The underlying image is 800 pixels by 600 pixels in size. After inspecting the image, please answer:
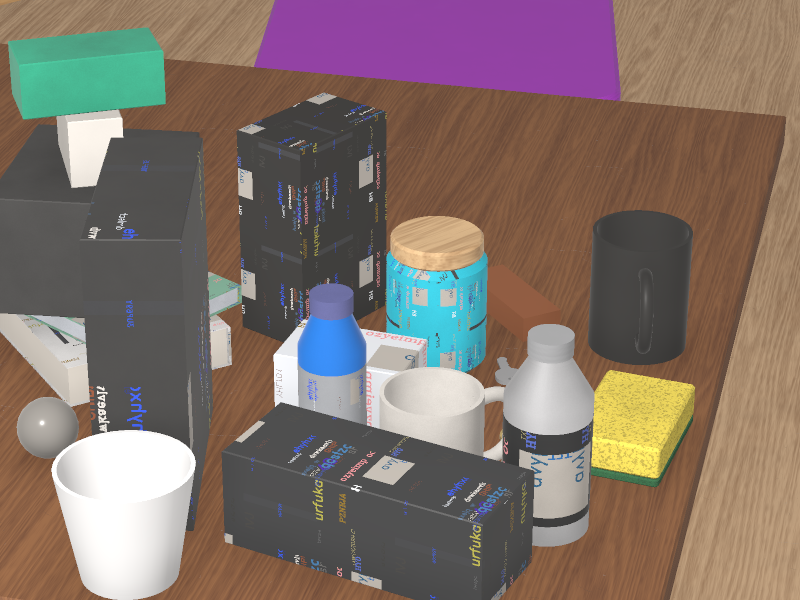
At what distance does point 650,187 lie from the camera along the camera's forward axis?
201.3cm

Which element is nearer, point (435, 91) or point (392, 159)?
point (392, 159)

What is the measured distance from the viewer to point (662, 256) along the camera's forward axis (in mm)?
1677

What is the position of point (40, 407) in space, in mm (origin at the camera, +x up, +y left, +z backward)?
(-74, 248, -1570)

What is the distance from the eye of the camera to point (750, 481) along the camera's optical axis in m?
2.76

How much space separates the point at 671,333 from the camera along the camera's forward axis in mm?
1712

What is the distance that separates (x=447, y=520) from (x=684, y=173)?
72.9 centimetres

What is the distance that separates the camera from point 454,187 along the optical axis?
2.01m

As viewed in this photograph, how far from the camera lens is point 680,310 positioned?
171.0cm

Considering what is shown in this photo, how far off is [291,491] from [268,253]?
317 millimetres

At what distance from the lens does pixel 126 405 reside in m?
1.46

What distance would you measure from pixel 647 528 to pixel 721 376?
9.43 inches

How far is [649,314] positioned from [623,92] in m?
2.30

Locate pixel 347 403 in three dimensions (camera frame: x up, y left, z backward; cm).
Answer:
(-7.1, 3.6, -155.2)

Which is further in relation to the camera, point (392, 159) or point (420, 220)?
point (392, 159)

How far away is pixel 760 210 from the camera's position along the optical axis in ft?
6.47

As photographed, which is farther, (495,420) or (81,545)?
(495,420)
